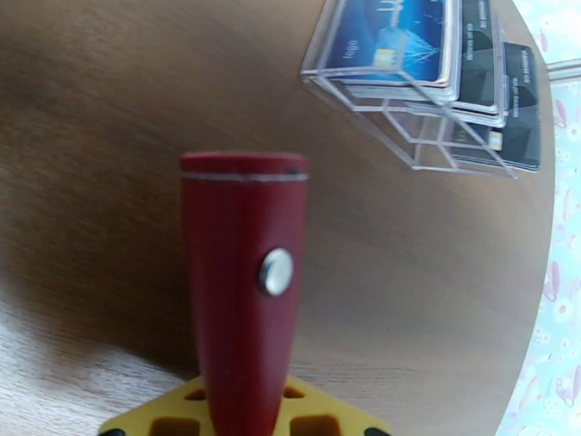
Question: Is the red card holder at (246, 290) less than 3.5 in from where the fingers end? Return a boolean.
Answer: True

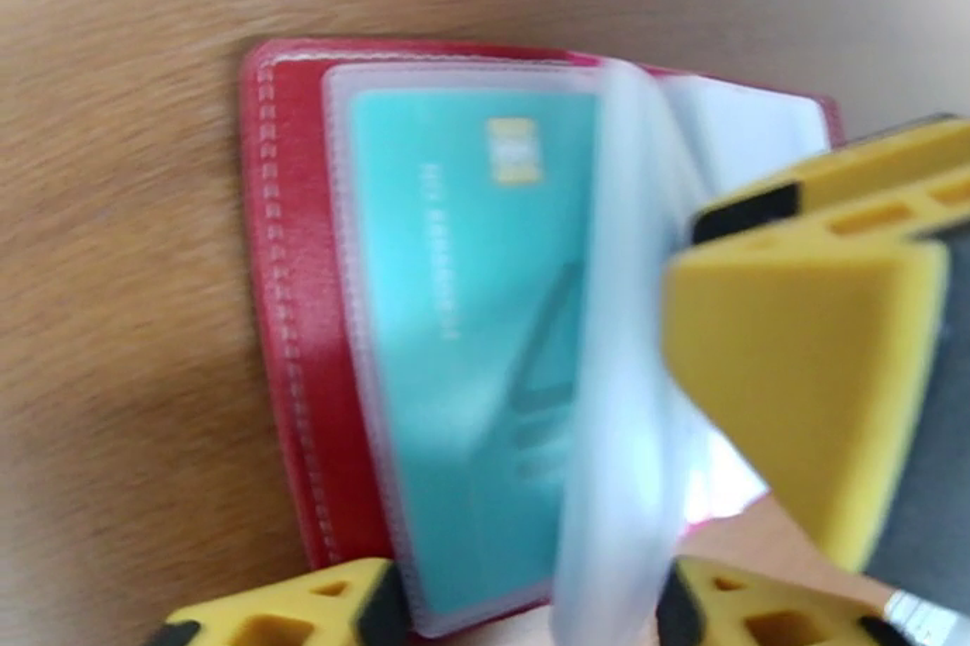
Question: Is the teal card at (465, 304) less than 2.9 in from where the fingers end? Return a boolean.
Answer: True

